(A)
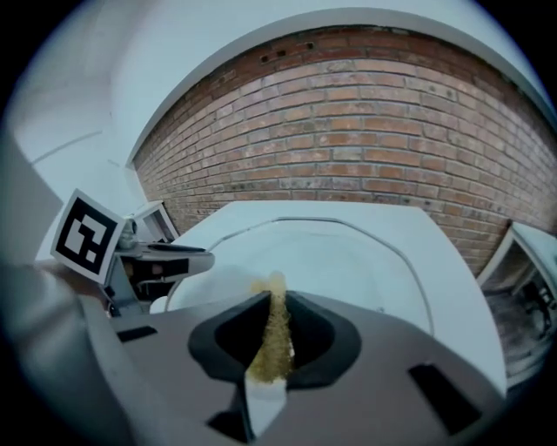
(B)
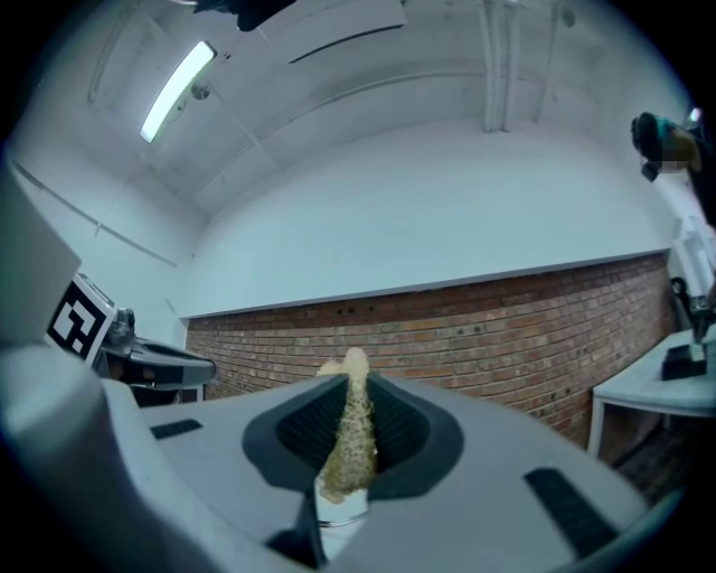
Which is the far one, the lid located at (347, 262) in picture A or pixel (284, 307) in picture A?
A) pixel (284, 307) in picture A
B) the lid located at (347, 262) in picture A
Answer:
B
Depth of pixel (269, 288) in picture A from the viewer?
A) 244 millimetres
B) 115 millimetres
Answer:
B
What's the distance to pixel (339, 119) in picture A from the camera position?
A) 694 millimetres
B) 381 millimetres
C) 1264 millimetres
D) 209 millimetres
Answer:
B
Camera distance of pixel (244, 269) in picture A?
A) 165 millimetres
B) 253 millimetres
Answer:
B
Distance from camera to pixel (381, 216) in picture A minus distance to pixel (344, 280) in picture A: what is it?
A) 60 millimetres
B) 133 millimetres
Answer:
B
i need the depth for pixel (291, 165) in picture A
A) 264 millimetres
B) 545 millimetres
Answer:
B
